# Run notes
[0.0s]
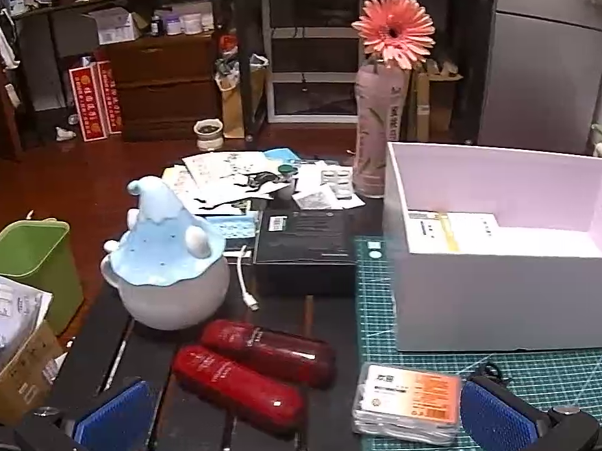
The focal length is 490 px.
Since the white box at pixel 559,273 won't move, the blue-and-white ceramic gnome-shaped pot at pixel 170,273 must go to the right in the image to meet it.
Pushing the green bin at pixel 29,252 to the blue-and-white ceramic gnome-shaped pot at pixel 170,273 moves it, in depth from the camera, closer
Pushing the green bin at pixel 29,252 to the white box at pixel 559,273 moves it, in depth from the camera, closer
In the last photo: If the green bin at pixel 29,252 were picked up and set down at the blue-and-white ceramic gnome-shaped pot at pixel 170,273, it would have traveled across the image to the right.
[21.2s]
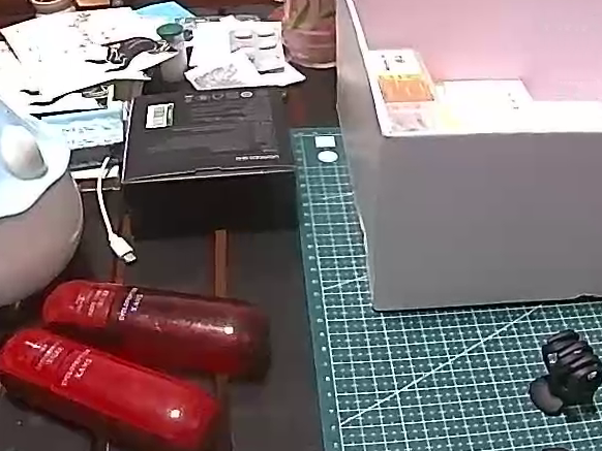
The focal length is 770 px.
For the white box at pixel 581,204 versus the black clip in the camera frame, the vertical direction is up.
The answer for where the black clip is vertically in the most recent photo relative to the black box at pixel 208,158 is down.
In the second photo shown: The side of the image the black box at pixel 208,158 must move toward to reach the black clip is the right.
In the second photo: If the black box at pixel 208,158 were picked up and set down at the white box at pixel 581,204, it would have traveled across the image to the right.
